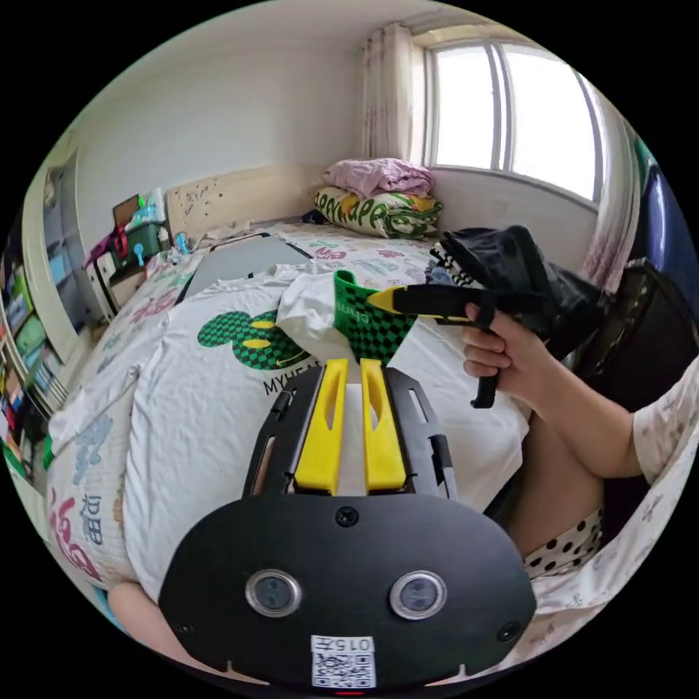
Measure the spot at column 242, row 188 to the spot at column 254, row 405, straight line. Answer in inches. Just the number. 131
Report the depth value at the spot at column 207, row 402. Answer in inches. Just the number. 15
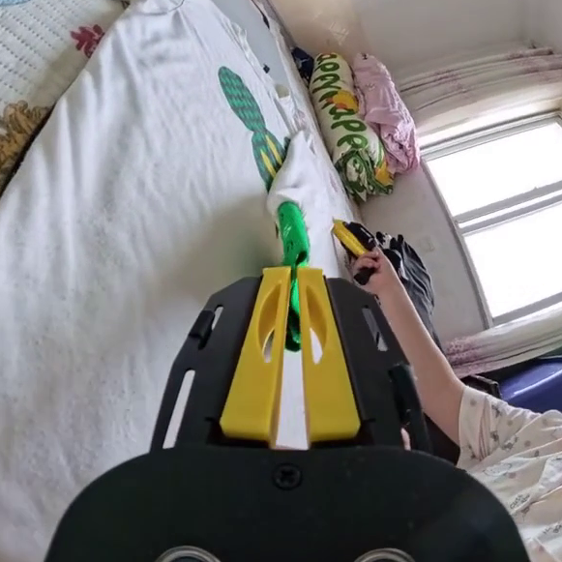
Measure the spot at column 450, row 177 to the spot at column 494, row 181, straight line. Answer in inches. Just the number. 21
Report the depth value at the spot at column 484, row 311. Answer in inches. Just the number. 76
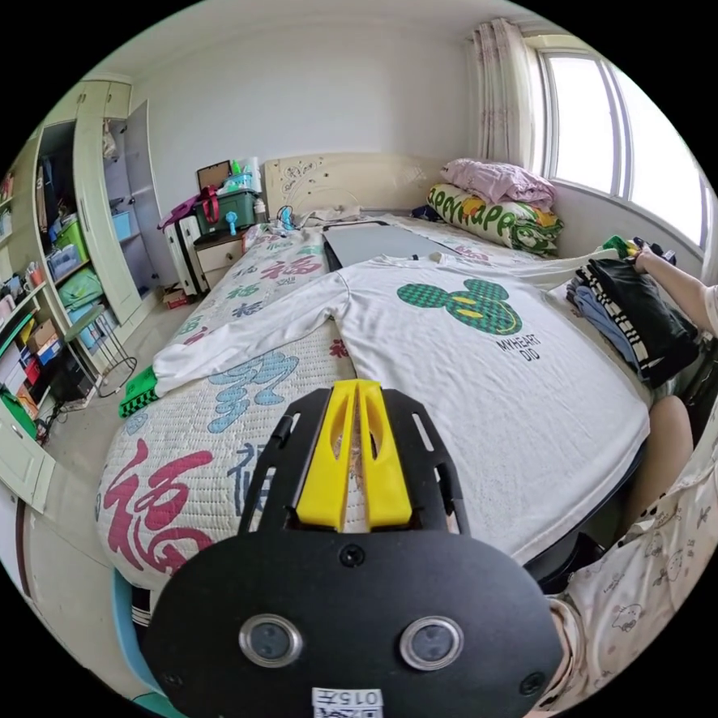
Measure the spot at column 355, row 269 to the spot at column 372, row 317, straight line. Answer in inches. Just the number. 16
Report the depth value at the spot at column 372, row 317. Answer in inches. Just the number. 26
